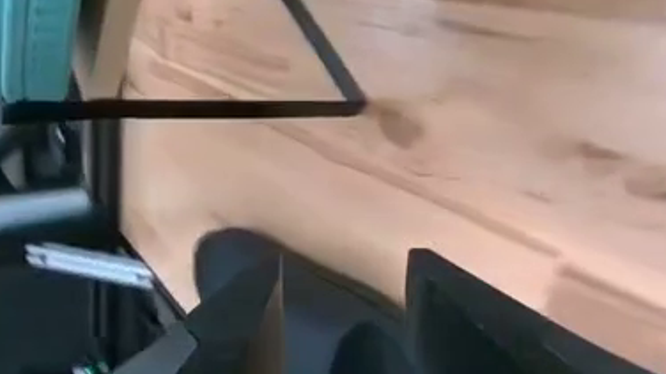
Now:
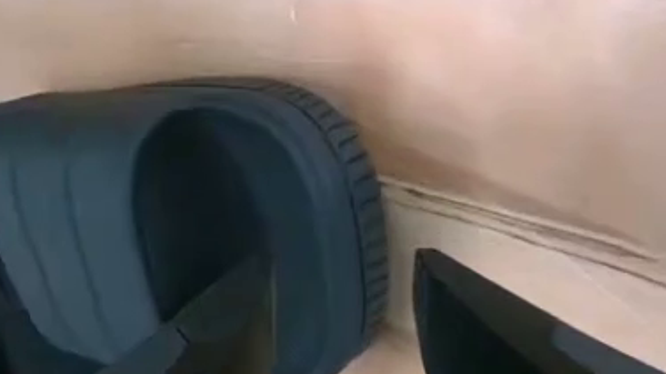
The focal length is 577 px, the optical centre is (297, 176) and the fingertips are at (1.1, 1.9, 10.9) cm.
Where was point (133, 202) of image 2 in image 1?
[330, 372]
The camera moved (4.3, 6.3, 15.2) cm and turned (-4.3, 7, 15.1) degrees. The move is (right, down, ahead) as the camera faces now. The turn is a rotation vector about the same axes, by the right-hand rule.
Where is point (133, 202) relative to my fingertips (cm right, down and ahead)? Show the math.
Same point in image 1: (330, 372)
Lens distortion: small
Without the rotation = (330, 372) rotated by (4.3, -7, -15.1) degrees = (303, 319)
Parallax in x = 303 - 133 = 170 px
Pixels from centre = 303 - 297 = 6 px
Depth = (focal length × move right - pixels from centre × move ahead) / parallax = (577 × 4.3 - 6 × 15.2) / 170 = (2481.1 - 91.2) / 170 = 2389.9 / 170 = 14.1 cm
Right of the camera = (x - centre x) × depth / focal length = (133 - 297) × 14.1 / 577 = -4.0 cm
Down from the camera = (y - centre y) × depth / focal length = (202 - 176) × 14.1 / 577 = 0.6 cm
From the fingertips = (right, down, depth) - fingertips = (-4.0, 0.6, 14.1) - (1.1, 1.9, 10.9) = (-5.1, -1.3, 3.2) cm
Would the fingertips close on that exact spot? no
